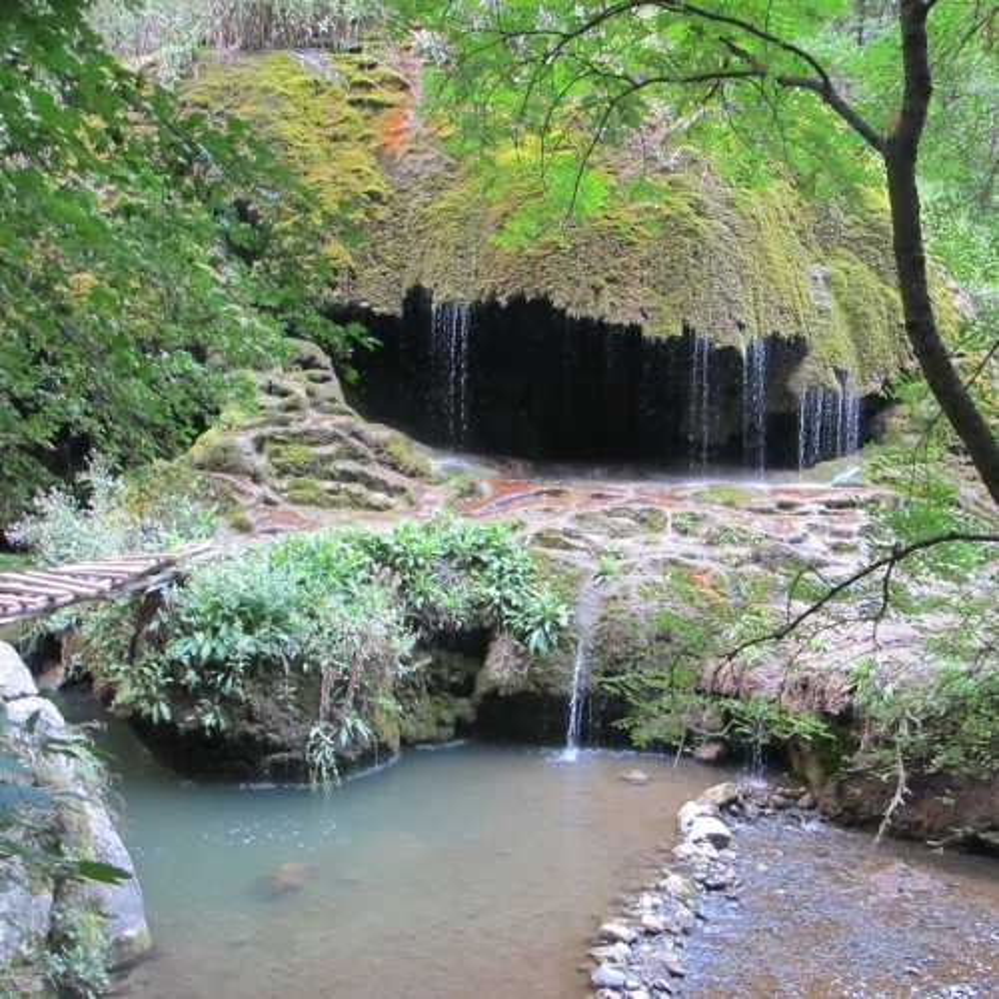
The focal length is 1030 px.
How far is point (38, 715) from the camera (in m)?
4.340
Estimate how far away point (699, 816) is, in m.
5.633
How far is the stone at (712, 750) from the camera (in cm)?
677.7
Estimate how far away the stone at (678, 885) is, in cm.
470.7
